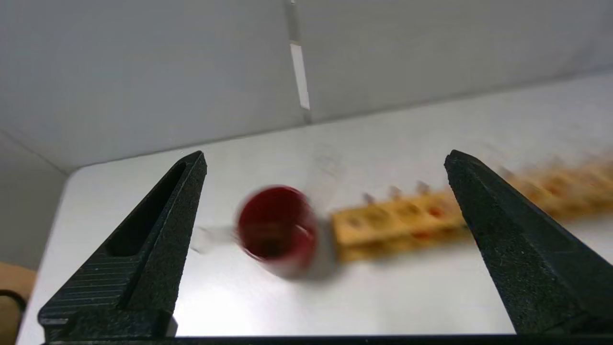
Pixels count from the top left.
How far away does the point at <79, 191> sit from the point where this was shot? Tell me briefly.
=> Roughly 19.1 in from the viewpoint.
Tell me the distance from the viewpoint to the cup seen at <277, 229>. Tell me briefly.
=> I'd estimate 14.9 in.
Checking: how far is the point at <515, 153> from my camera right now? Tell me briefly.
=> The depth is 16.7 in.
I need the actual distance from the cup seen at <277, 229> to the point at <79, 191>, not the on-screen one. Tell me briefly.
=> I'd say 13.4 in.
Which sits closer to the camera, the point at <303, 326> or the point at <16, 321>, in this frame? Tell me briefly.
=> That would be the point at <303, 326>.
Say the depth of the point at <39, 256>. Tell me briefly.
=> Close to 31.0 in.
